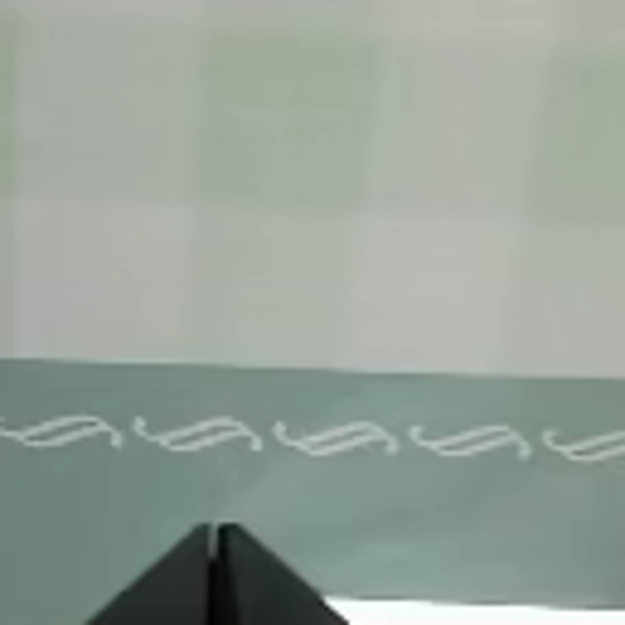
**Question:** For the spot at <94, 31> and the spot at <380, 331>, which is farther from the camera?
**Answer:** the spot at <380, 331>

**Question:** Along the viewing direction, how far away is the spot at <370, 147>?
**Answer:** 0.270 metres

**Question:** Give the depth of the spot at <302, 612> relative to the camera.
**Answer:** 0.152 metres

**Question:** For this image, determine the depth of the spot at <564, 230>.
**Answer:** 0.287 metres

